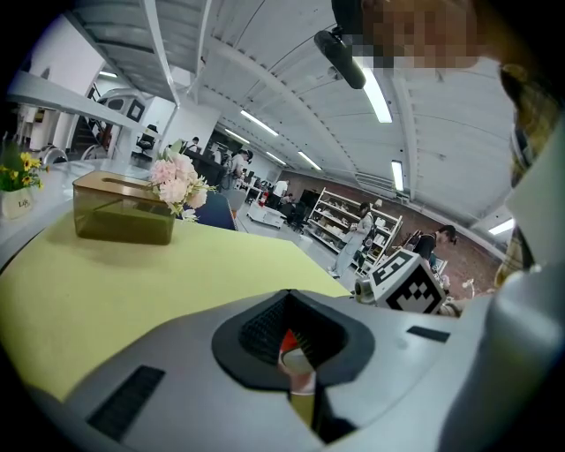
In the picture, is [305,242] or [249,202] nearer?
[305,242]

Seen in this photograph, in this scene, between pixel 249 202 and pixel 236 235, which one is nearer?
pixel 236 235

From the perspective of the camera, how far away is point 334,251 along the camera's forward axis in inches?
173.50

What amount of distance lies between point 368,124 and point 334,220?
3.146m

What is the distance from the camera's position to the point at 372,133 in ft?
6.763

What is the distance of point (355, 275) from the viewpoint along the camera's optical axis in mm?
3145

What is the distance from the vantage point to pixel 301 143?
13.340ft

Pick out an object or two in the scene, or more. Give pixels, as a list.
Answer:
- brown box [124,211]

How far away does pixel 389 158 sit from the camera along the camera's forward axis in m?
2.402

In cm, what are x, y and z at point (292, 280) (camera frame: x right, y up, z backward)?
(2.3, -15.8, -36.2)

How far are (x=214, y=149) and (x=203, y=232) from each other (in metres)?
5.830

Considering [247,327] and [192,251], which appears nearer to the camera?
[247,327]

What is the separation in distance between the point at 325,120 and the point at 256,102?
72.78 inches

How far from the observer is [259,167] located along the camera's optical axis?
15.313 ft

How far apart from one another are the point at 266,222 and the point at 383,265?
3517 mm

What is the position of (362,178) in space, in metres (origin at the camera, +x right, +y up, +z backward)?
(2.551, 1.511, -3.897)

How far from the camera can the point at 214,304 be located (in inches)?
7.17

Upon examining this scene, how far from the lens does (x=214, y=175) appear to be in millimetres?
879
